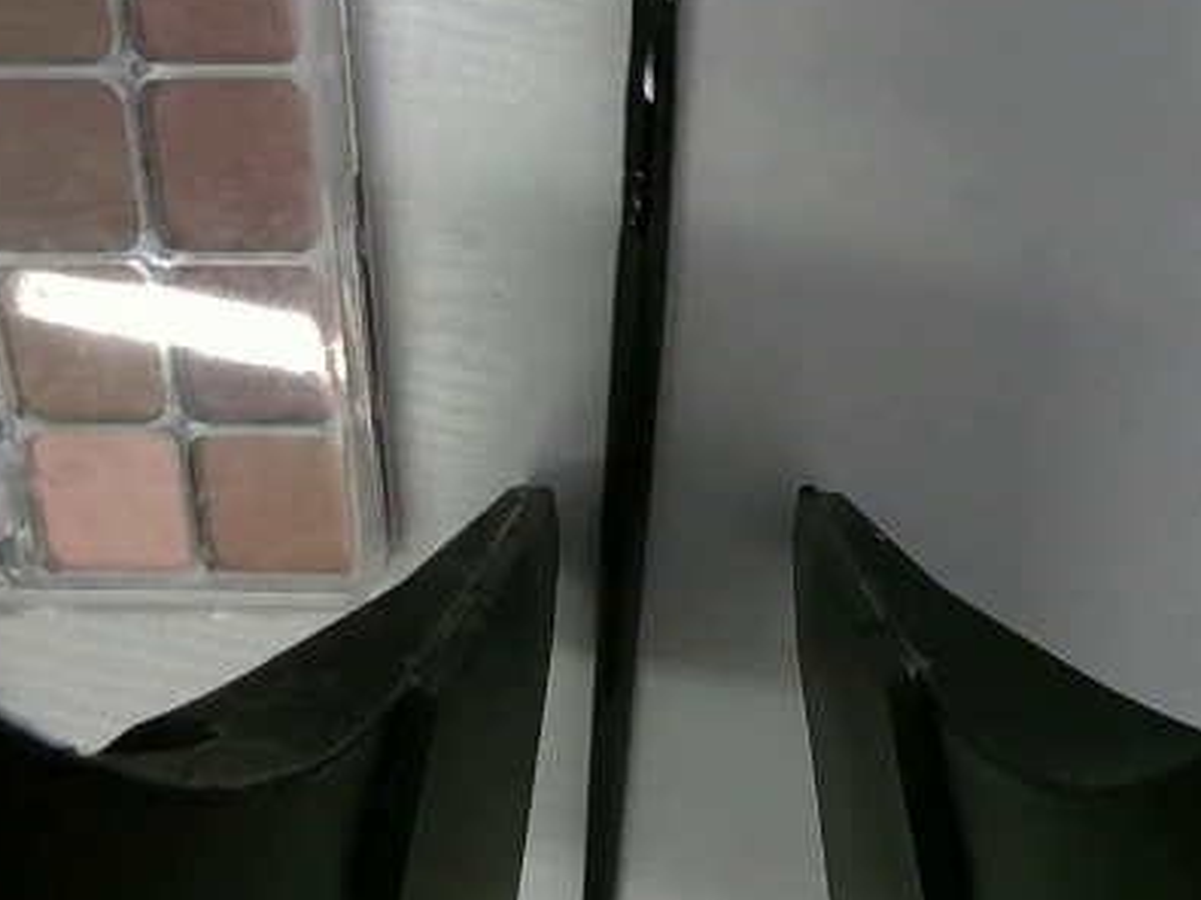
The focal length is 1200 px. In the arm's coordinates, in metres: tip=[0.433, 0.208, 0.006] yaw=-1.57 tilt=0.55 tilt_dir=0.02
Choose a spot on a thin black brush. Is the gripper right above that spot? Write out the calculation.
Thin black brush: pixel (621, 530)
Spot straight below the gripper: (670, 508)
Error right in the image ≈ -0.006 m
Error up in the image ≈ -0.003 m
Image right, in the arm's axes = (cos(yaw), sin(yaw)) = (cos(-1.57), sin(-1.57)) = (0.001, -1.000)
Image up, in the arm's axes = (-sin(yaw), cos(yaw)) = (1.000, 0.001)
Move = error right × image right + error up × image up = -0.006 × (0.001, -1.000) + (-0.003) × (1.000, 0.001) = (-0.003, 0.006) m
New position = tip + move = (0.433, 0.208) + (-0.003, 0.006) = (0.430, 0.214) m
Length of the move = √((-0.003)² + 0.006²) = 0.007 m
Lined up (within 0.02 m)? 0.007 < 0.02, so yes
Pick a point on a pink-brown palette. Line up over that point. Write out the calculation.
Pink-brown palette: pixel (120, 104)
Spot straight below the gripper: (670, 508)
Error right in the image ≈ -0.061 m
Error up in the image ≈ 0.051 m
Image right, in the arm's axes = (cos(yaw), sin(yaw)) = (cos(-1.57), sin(-1.57)) = (0.001, -1.000)
Image up, in the arm's axes = (-sin(yaw), cos(yaw)) = (1.000, 0.001)
Move = error right × image right + error up × image up = -0.061 × (0.001, -1.000) + 0.051 × (1.000, 0.001) = (0.051, 0.061) m
New position = tip + move = (0.433, 0.208) + (0.051, 0.061) = (0.484, 0.269) m
Length of the move = √(0.051² + 0.061²) = 0.080 m
Lined up before moving (within 0.02 m)? 0.080 ≥ 0.02, so no
